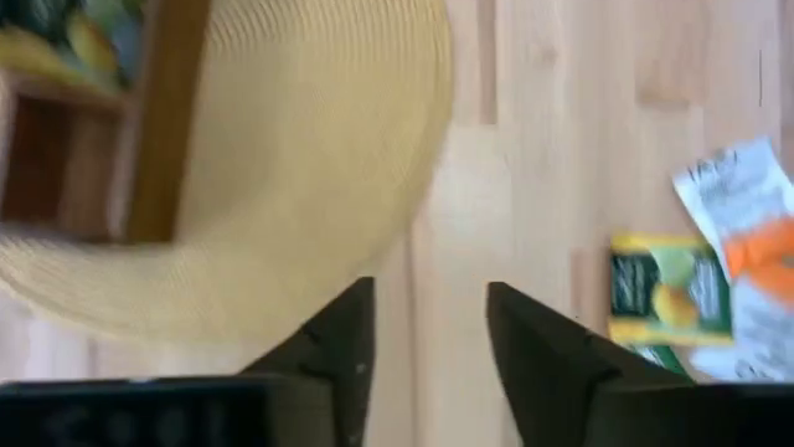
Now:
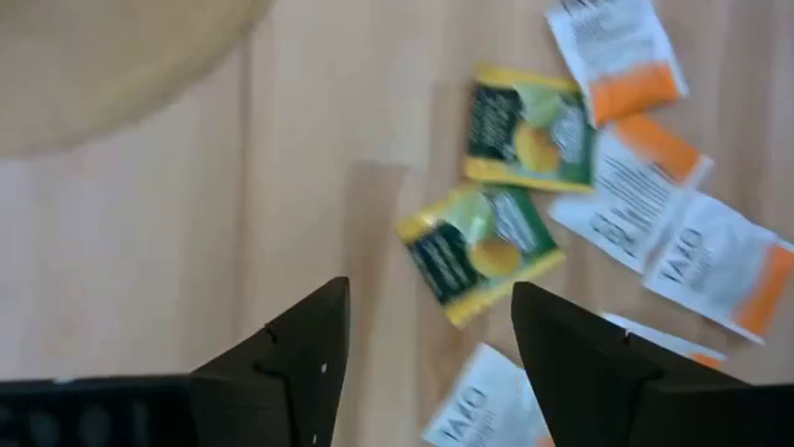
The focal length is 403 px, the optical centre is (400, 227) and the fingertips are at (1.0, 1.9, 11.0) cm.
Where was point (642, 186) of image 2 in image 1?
[784, 331]
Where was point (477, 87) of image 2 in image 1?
[612, 252]
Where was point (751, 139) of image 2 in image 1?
out of view
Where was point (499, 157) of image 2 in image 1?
[639, 315]
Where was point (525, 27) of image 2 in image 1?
[651, 194]
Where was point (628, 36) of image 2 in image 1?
[755, 193]
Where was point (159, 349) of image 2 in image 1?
out of view
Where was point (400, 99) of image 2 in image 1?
[542, 270]
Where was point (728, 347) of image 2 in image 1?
out of view
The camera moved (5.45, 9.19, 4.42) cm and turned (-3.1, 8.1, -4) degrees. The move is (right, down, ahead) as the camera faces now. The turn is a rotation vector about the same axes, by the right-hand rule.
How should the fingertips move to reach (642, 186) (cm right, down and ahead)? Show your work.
Same point in image 1: (784, 331)
Lens distortion: small
Corrected for the turn = (784, 331) rotated by (3.1, -8.1, 4) degrees = (678, 319)
Parallax in y = 319 − 186 = 133 px
Pixels from centre = 319 − 227 = 92 px
Depth = (focal length × move down − pixels from centre × move ahead) ÷ parallax = (403 × 9.19 − 92 × 4.42) ÷ 133 = (3703.57 − 406.64) ÷ 133 = 3296.93 ÷ 133 = 24.8 cm
Right of the camera ≈ 15.1 cm
Down from the camera ≈ -2.5 cm
From the fingertips = (right, down, depth) − fingertips = (15.1, -2.5, 24.8) − (1.0, 1.9, 11.0) = (14.1, -4.4, 13.8) cm
Is that point where the fingertips would close? no
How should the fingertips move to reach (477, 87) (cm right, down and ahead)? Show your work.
Same point in image 1: (612, 252)
Lens distortion: small
Corrected for the turn = (612, 252) rotated by (3.1, -8.1, 4) degrees = (542, 241)
Parallax in y = 241 − 87 = 154 px
Pixels from centre = 241 − 227 = 14 px
Depth = (focal length × move down − pixels from centre × move ahead) ÷ parallax = (403 × 9.19 − 14 × 4.42) ÷ 154 = (3703.57 − 61.88) ÷ 154 = 3641.69 ÷ 154 = 23.6 cm
Right of the camera = (x − centre x) × depth ÷ focal length = (477 − 400) × 23.6 ÷ 403 = 4.5 cm
Down from the camera = (y − centre y) × depth ÷ focal length = (87 − 227) × 23.6 ÷ 403 = -8.2 cm
From the fingertips = (right, down, depth) − fingertips = (4.5, -8.2, 23.6) − (1.0, 1.9, 11.0) = (3.5, -10.1, 12.6) cm
Is that point where the fingertips would close? no
